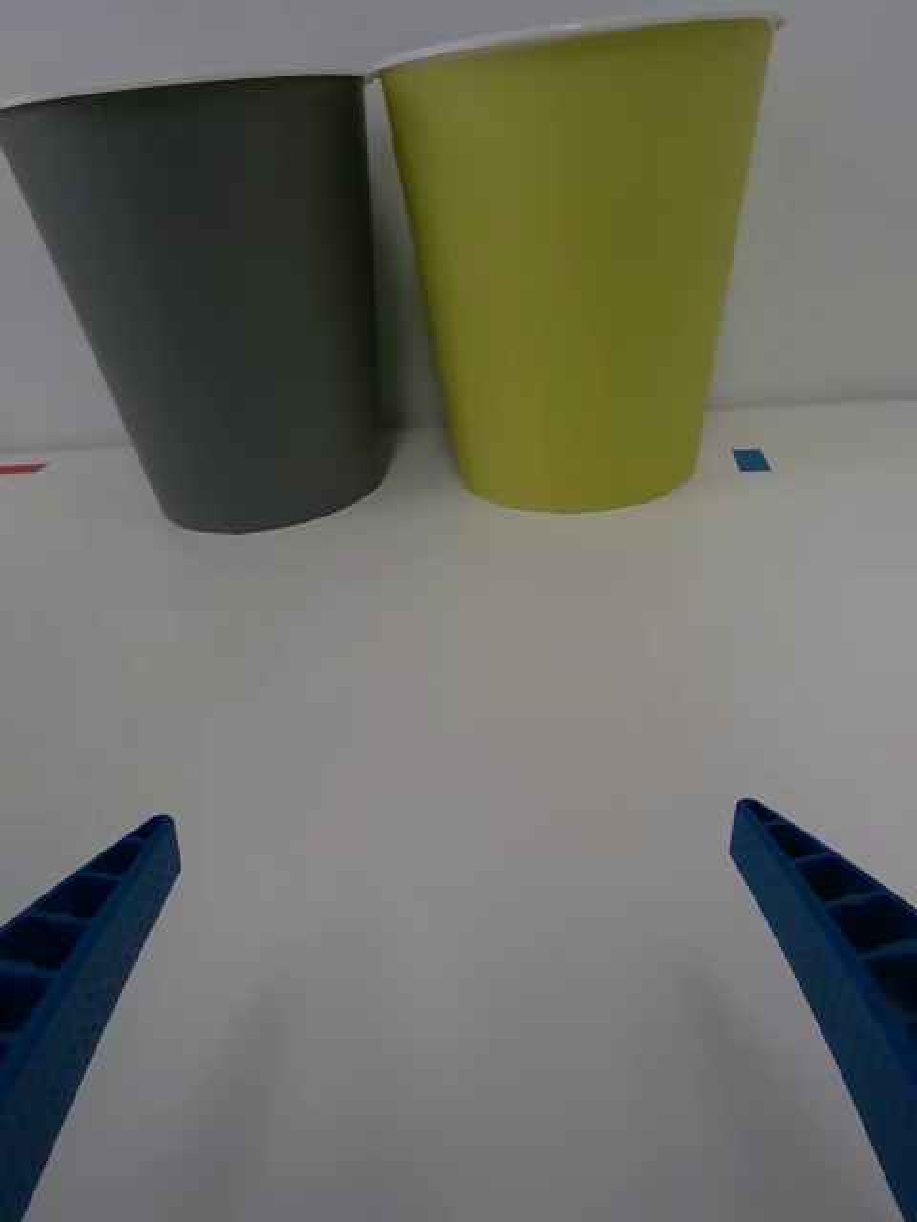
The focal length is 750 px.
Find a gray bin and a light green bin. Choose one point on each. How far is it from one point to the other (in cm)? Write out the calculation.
Gray bin: at (237, 306), depth ≈ 38.6 cm
Light green bin: at (575, 268), depth ≈ 36.3 cm
Gap across the image ≈ 17.2 cm
Depth gap = 38.6 − 36.3 = 2.3 cm
Distance = √(gap across the image² + depth gap²) = √(17.2² + 2.3²) = 17.4 cm
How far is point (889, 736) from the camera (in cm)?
26.9
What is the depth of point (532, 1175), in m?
0.17
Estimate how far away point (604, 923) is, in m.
0.22
